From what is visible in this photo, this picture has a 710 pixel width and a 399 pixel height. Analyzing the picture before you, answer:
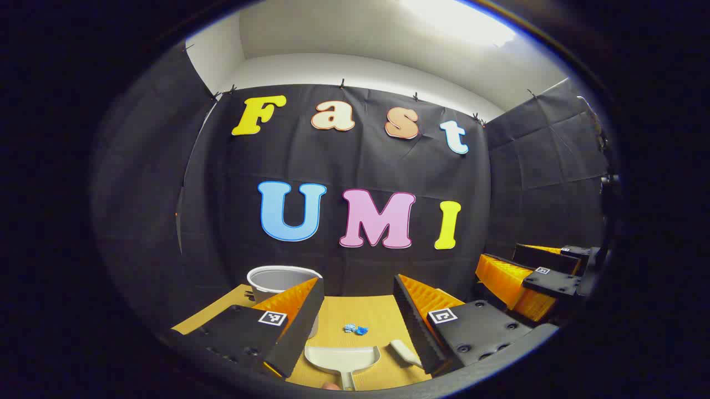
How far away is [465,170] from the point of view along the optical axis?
729 mm

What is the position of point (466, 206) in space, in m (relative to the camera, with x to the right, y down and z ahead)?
(0.526, 0.019, 0.716)

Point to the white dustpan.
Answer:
(342, 358)

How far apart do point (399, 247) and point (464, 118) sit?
2.869 ft

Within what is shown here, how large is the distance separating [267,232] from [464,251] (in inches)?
34.19

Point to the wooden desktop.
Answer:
[378,313]

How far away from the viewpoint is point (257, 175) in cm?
61.8

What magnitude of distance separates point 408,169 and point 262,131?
64.8 cm

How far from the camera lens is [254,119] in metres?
0.625

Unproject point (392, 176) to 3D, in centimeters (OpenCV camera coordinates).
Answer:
(15.3, -11.8, 68.1)

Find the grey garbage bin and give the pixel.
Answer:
[283,279]

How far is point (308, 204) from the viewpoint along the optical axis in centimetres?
63.4

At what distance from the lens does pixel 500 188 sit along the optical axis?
64.2 centimetres

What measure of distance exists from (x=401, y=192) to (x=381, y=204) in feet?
0.320

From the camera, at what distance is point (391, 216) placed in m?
0.676

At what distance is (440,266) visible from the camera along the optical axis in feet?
2.260

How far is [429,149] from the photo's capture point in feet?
2.310

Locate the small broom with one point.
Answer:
(404, 352)
